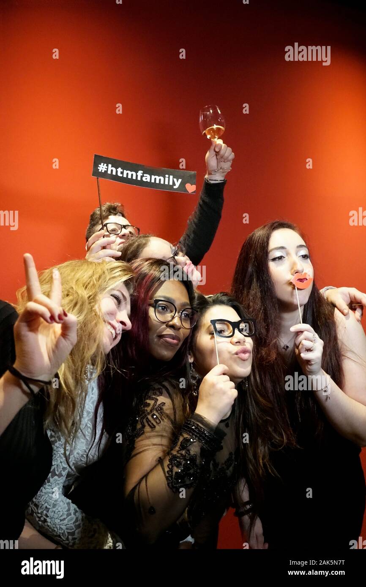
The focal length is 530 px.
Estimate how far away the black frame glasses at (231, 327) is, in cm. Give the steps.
Endpoints: (213, 329), (254, 328)
True size: about 13.9 cm
Apparent size = sqrt((254 - 213)^2 + (329 - 328)^2) = 41 px
Depth = focal length * true size / apparent size = 530 * 13.9 / 41 = 179.7 cm
